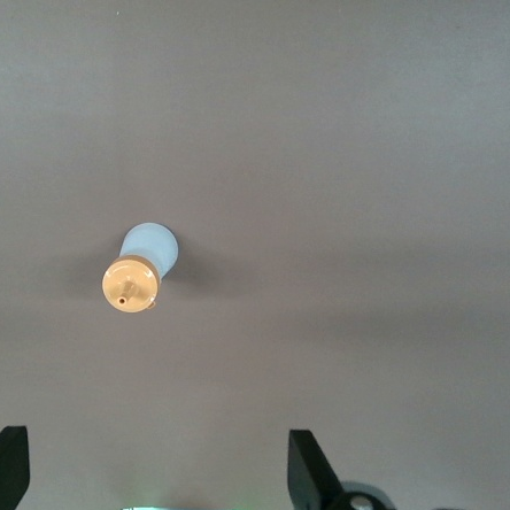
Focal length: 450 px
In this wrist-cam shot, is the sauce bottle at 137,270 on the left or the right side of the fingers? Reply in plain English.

Measured against the claw, the sauce bottle at 137,270 lies left.

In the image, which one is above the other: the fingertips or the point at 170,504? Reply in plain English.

In the image, the fingertips are above the point at 170,504.

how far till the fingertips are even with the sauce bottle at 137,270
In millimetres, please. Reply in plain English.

Looking down the gripper's axis, the fingertips are behind the sauce bottle at 137,270 by 257 millimetres.

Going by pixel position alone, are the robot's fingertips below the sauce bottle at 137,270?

Yes.

